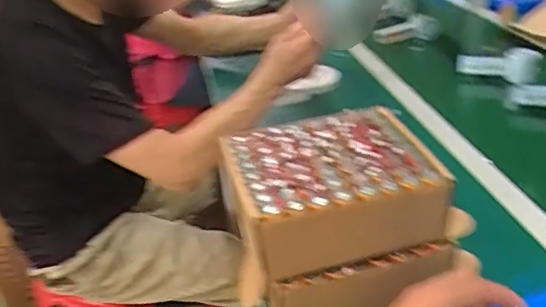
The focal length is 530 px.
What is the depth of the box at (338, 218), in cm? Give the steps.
Edges: (243, 246), (453, 177)
Real span: about 23.9 cm
Span in pixels = sqrt((453 - 243)^2 + (246 - 177)^2) = 221 px
Distance = focal length * real span / span in pixels = 530 * 23.9 / 221 = 57.3 cm
